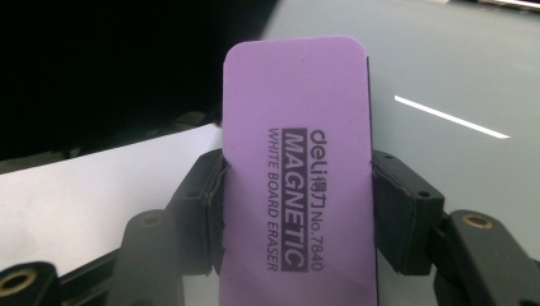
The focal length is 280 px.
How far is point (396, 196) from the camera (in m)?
0.070
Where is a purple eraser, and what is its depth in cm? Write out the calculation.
Position in the image: (298, 258)
Edges: (228, 171), (371, 171)
Apparent span = 371 - 228 = 143 px
Physical span ≈ 4.2 cm
Distance from the camera = focal length × physical span / apparent span = 280 × 4.2 / 143 = 8.2 cm
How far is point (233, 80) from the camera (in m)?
0.088
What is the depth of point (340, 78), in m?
0.084
